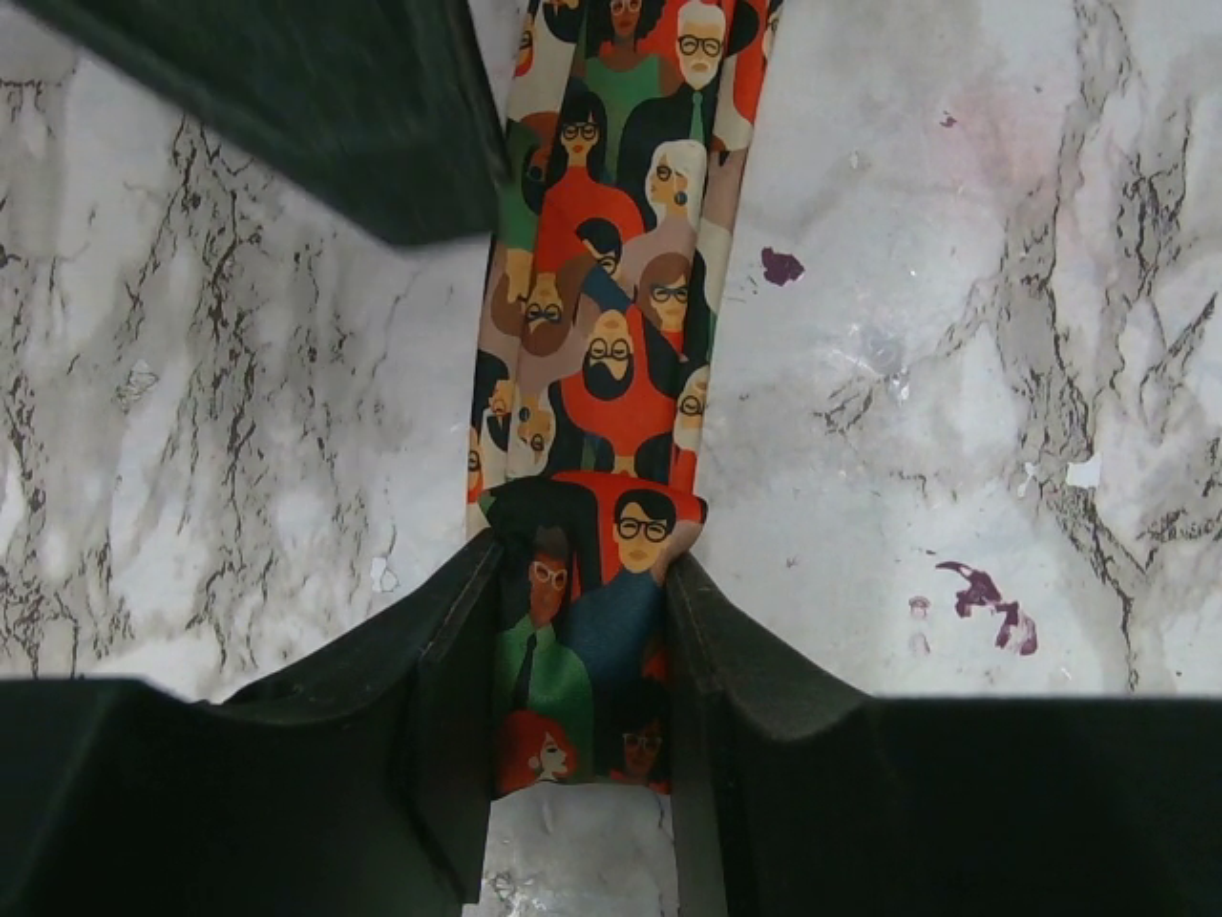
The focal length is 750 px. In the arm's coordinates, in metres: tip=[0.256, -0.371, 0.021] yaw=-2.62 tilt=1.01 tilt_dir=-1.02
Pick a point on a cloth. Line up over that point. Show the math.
Cloth: pixel (631, 153)
Spot straight below the gripper: (584, 561)
Gap right in the picture ≈ 0.010 m
Gap up in the picture ≈ 0.082 m
Picture right, in the arm's axes = (cos(yaw), sin(yaw)) = (cos(-2.62), sin(-2.62)) = (-0.867, -0.498)
Picture up, in the arm's axes = (-sin(yaw), cos(yaw)) = (0.498, -0.867)
Move = gap right × picture right + gap up × picture up = 0.010 × (-0.867, -0.498) + 0.082 × (0.498, -0.867) = (0.032, -0.076) m
Target = tip + move = (0.256, -0.371) + (0.032, -0.076) = (0.288, -0.447) m
Distance to move = √(0.032² + (-0.076)²) = 0.082 m
Lined up before the move (within 0.02 m)? 0.082 ≥ 0.02, so no
